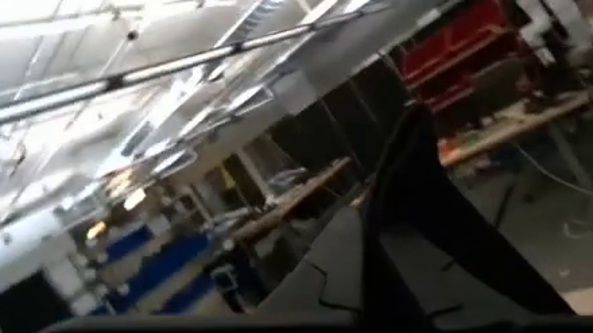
- extra camera distance the point at (469,59) compared to the point at (554,4): 1.71 m
- depth to the point at (247,270): 3.89 m
- camera depth of the point at (26,3): 3.00 m
- the point at (175,267) compared to the point at (61,310), nearer: the point at (61,310)
- the point at (26,3) distance from the point at (554,4): 3.24 m
- viewer distance to the point at (140,197): 5.56 m
- Distance (the point at (61,310), the point at (247,270)): 2.04 m
- point-to-point distance the point at (469,59)–the point at (140,197): 4.12 m
